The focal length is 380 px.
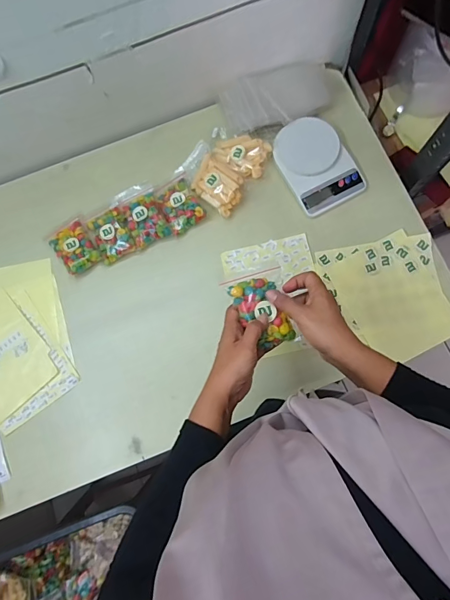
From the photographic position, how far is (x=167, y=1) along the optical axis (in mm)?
562

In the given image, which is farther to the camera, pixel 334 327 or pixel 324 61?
pixel 324 61

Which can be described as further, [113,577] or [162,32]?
[162,32]

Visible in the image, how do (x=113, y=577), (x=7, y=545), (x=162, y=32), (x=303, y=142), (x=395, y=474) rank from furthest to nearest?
(x=7, y=545) > (x=303, y=142) > (x=162, y=32) > (x=113, y=577) > (x=395, y=474)

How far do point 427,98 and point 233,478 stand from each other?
844mm

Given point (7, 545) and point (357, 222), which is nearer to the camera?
point (357, 222)

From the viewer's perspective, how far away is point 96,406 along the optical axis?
685 millimetres

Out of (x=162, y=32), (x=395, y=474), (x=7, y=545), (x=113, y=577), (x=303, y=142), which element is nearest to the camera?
(x=395, y=474)

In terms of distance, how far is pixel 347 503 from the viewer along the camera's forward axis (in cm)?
25.2

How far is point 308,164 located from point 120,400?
559 millimetres

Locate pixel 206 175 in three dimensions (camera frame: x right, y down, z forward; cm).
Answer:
(-3.6, -23.5, 72.4)

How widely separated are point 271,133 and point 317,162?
0.374 ft

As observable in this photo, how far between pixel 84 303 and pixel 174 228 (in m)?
0.222

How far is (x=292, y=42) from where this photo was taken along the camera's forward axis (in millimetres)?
750

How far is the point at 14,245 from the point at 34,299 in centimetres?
14.2

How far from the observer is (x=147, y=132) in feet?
2.571

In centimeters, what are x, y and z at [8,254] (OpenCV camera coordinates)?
(-44.0, -9.2, 77.7)

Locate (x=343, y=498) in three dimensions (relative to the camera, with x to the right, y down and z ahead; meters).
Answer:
(0.079, 0.133, 0.256)

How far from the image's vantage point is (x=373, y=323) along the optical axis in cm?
67.9

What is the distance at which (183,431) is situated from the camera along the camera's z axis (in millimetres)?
460

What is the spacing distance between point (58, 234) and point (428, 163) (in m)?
0.691

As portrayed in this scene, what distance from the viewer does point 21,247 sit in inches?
31.07

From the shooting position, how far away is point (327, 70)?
783mm
